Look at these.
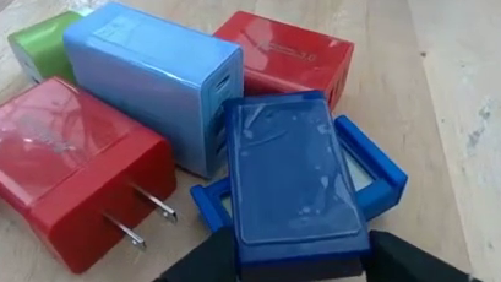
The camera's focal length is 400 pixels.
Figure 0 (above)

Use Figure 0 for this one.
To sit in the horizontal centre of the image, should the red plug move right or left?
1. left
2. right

2. right

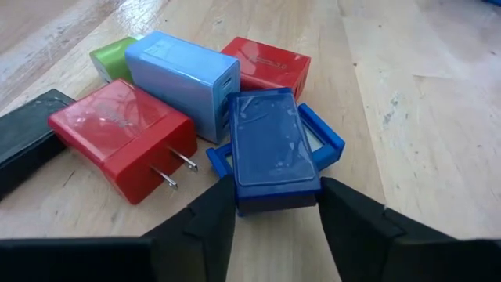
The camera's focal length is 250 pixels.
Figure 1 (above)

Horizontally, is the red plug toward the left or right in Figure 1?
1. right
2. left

2. left

